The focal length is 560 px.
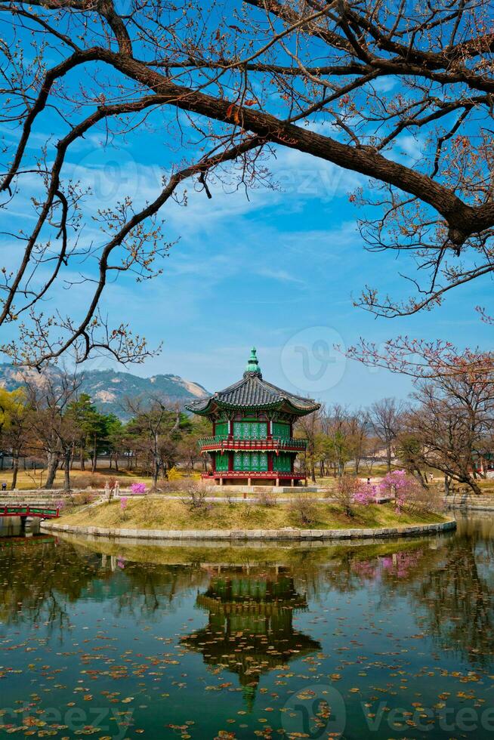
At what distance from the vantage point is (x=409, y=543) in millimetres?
25953

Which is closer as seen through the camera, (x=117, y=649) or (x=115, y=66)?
(x=115, y=66)

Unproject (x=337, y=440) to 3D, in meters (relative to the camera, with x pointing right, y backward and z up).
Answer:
(10.12, -62.34, -7.92)

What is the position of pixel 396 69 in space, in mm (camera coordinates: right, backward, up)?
(1189, -4430, 2392)

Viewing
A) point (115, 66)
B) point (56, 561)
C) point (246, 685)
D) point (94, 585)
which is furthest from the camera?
point (56, 561)

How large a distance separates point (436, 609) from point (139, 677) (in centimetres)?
737

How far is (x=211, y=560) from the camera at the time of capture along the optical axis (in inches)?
813

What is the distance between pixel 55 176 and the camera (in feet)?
14.4

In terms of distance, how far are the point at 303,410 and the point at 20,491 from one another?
24.8 m

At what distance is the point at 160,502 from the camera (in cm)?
3030

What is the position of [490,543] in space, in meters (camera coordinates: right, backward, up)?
(10.95, -25.00, -7.80)

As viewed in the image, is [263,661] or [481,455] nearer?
[263,661]

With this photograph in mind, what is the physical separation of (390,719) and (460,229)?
6.14 meters

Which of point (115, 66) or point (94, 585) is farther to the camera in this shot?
point (94, 585)

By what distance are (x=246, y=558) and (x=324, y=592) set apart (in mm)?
6823

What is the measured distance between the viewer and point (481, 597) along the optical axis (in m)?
14.0

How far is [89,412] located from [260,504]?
45399 millimetres

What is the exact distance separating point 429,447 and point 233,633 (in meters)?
41.4

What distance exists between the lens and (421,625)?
11.5 metres

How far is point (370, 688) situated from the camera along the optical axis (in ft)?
26.5

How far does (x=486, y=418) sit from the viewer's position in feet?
155

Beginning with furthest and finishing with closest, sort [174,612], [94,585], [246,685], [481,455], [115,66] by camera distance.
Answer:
[481,455], [94,585], [174,612], [246,685], [115,66]

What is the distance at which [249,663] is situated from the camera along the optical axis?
9258 mm
